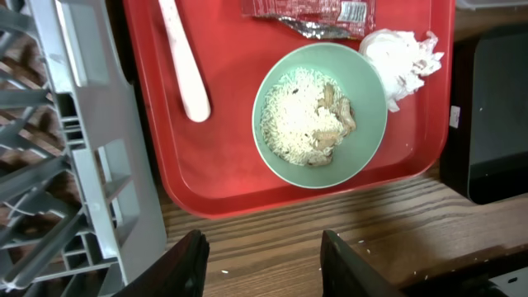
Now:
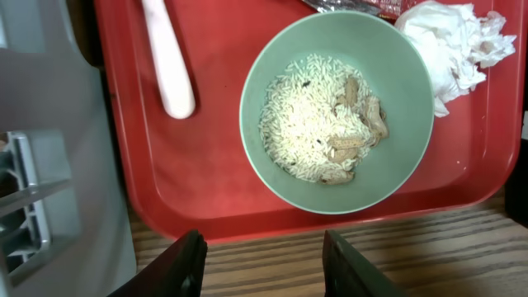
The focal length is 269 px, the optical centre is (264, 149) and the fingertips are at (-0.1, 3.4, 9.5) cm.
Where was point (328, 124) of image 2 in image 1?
[313, 121]
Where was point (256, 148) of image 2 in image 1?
[260, 142]
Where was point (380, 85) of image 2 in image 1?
[350, 89]
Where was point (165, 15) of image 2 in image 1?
[185, 40]
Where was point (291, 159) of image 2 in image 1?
[285, 149]
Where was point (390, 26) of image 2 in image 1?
[356, 53]
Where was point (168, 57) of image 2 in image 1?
[189, 74]
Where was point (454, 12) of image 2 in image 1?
[400, 40]
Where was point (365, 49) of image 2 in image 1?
[339, 65]
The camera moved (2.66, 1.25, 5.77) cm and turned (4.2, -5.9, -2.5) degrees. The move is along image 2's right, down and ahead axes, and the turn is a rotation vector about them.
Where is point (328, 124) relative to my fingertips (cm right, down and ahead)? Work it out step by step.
In image 1: (313, 121)
Lens distortion: small
With the camera's turn undone = (313, 121) rotated by (-4.2, 5.9, 2.5) degrees = (343, 143)
Parallax in y = 143 − 124 = 19 px
Pixels from centre = 143 − 149 = -6 px
Depth = (focal length × move down − pixels from centre × move ahead) ÷ parallax = (269 × 1.25 − (-6) × 5.77) ÷ 19 = (336.25 − (-34.62)) ÷ 19 = 370.87 ÷ 19 = 19.5 cm
Right of the camera = (x − centre x) × depth ÷ focal length = (328 − 264) × 19.5 ÷ 269 = 4.6 cm
Down from the camera = (y − centre y) × depth ÷ focal length = (124 − 149) × 19.5 ÷ 269 = -1.8 cm
Offset = (right, down, depth) − fingertips = (4.6, -1.8, 19.5) − (-0.1, 3.4, 9.5) = (4.7, -5.2, 10.0) cm
Is that point where the fingertips would close? no
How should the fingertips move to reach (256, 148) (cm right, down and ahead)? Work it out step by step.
In image 1: (260, 142)
Lens distortion: small
With the camera's turn undone = (260, 142) rotated by (-4.2, 5.9, 2.5) degrees = (288, 162)
Parallax in x = 288 − 256 = 32 px
Pixels from centre = 288 − 264 = 24 px
Depth = (focal length × move right − pixels from centre × move ahead) ÷ parallax = (269 × 2.66 − 24 × 5.77) ÷ 32 = (715.54 − 138.48) ÷ 32 = 577.06 ÷ 32 = 18.0 cm
Right of the camera = (x − centre x) × depth ÷ focal length = (256 − 264) × 18.0 ÷ 269 = -0.5 cm
Down from the camera = (y − centre y) × depth ÷ focal length = (148 − 149) × 18.0 ÷ 269 = -0.1 cm
Offset = (right, down, depth) − fingertips = (-0.5, -0.1, 18.0) − (-0.1, 3.4, 9.5) = (-0.4, -3.5, 8.5) cm
Is that point where the fingertips would close? no
